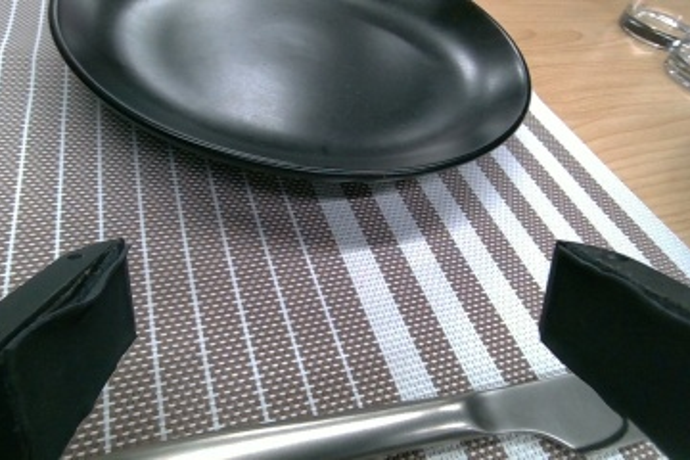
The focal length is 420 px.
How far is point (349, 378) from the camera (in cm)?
11.8
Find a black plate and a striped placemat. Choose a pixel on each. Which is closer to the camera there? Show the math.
Black plate: pixel (351, 91), depth ≈ 19.7 cm
Striped placemat: pixel (336, 298), depth ≈ 13.3 cm
Comparison: 13.3 < 19.7
Closer: striped placemat
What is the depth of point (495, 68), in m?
0.202
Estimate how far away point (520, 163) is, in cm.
19.2
